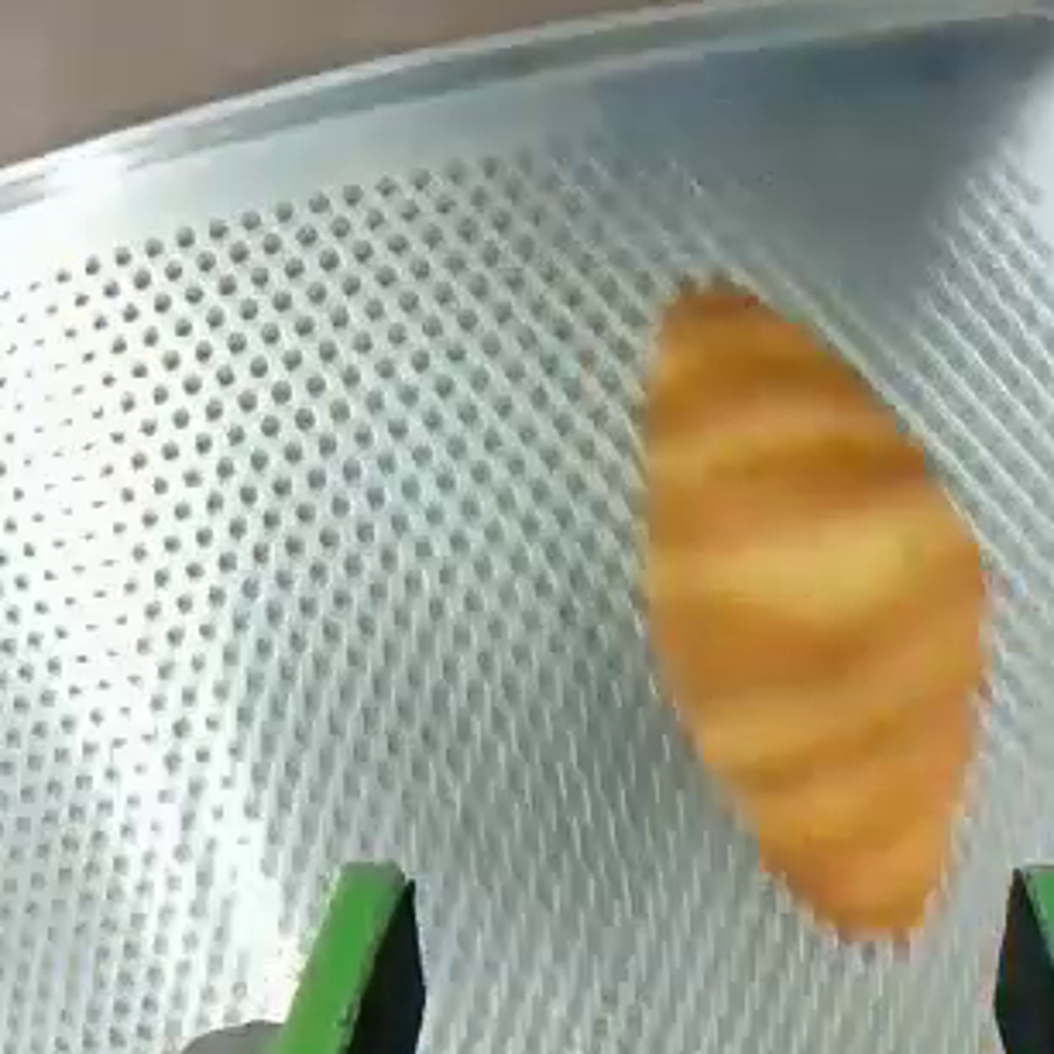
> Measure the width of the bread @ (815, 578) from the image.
The bread @ (815, 578) is roughly 7 cm across.
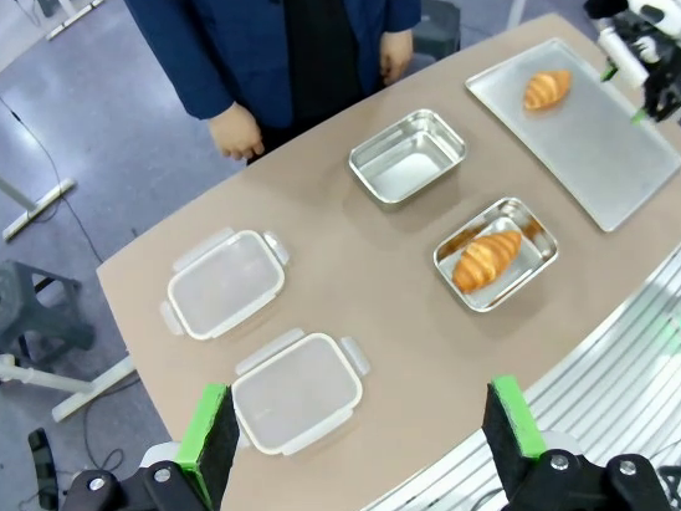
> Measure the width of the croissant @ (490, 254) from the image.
The croissant @ (490, 254) is roughly 7 cm across.
